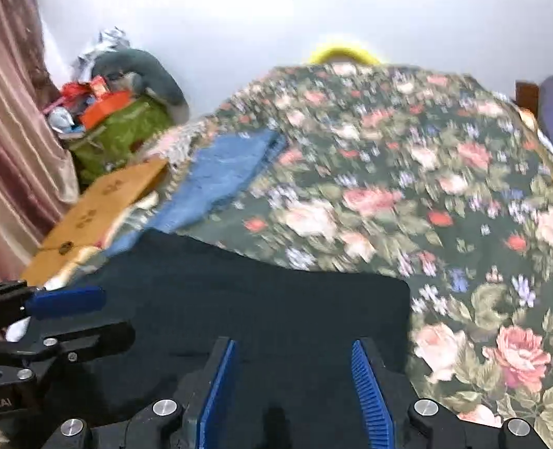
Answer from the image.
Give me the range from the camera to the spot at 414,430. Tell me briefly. Roughly 0.061 m.
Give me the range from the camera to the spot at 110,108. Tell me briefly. Roughly 1.374 m.
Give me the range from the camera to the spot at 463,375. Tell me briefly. Roughly 0.182 m.
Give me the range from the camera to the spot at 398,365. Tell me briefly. Roughly 0.174 m.
